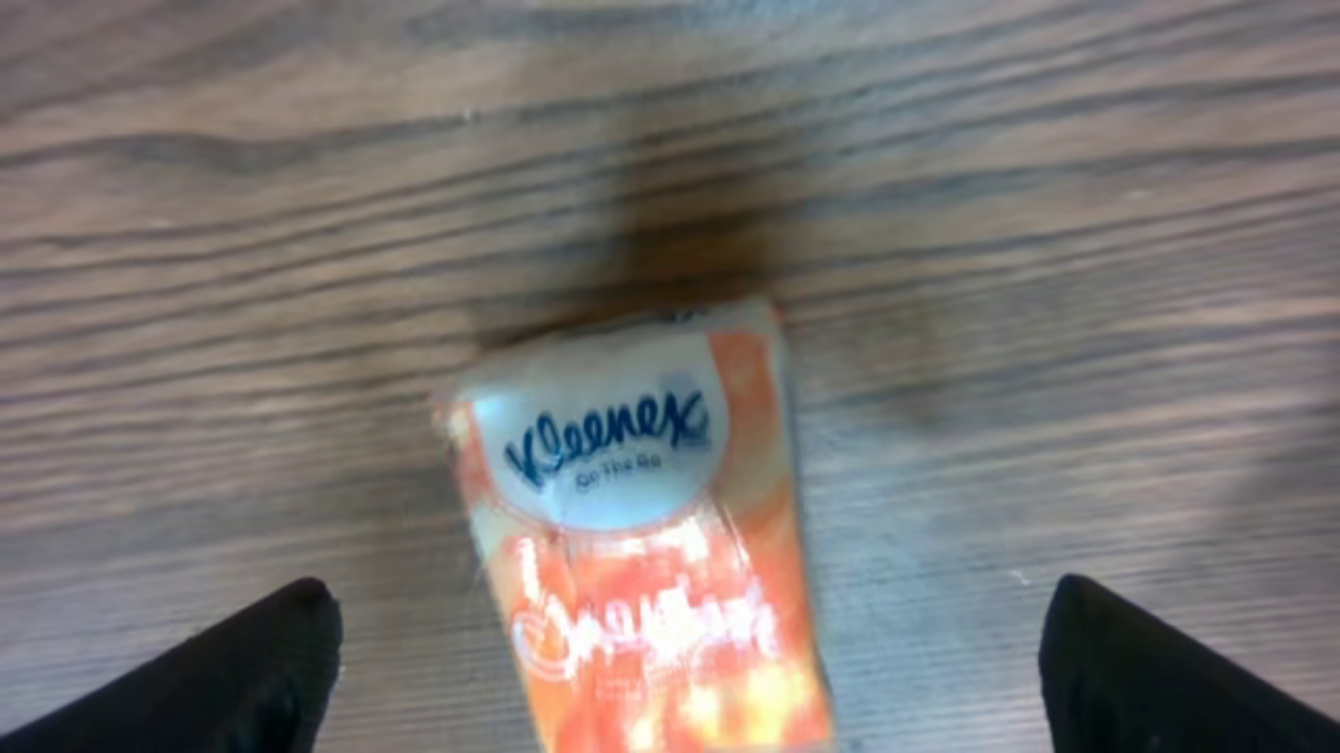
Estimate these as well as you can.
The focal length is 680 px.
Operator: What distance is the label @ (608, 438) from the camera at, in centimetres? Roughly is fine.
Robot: About 10cm from the camera.
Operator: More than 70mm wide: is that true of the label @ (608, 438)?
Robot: No.
